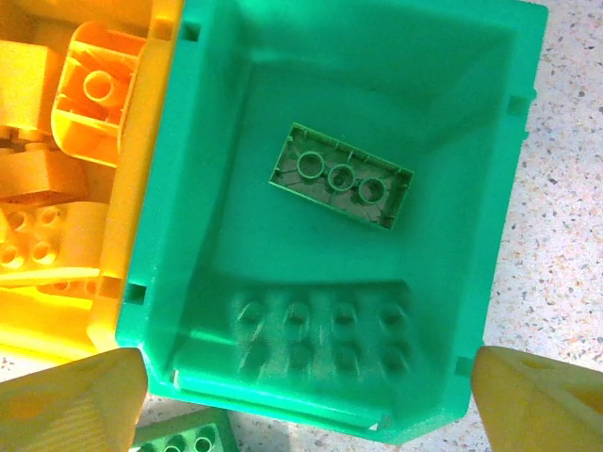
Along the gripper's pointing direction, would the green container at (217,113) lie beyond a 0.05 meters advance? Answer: Yes
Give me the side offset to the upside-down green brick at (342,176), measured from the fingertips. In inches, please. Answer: Right: 0.7 inches
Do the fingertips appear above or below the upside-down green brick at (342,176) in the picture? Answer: Below
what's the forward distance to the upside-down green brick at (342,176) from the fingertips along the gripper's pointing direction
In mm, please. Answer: 106 millimeters
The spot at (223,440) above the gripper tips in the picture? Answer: No
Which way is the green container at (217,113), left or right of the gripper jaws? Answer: Left
